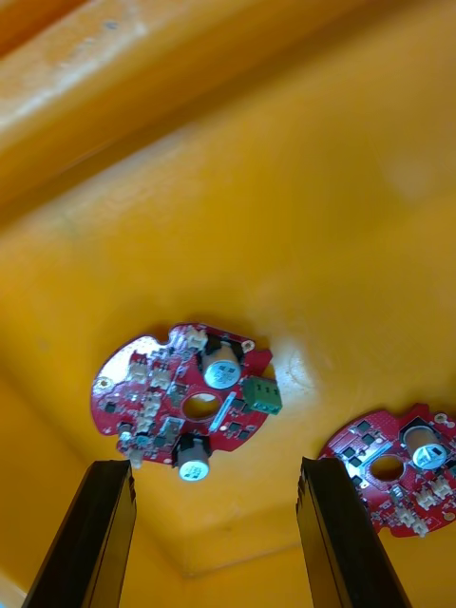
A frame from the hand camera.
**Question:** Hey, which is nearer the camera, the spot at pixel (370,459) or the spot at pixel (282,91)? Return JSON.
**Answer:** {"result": "spot at pixel (282,91)"}

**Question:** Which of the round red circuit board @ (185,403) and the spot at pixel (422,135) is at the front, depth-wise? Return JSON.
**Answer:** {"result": "spot at pixel (422,135)"}

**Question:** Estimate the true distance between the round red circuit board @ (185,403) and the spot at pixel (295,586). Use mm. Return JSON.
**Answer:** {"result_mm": 151}

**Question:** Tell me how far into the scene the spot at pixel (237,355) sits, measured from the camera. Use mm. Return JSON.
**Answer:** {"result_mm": 167}

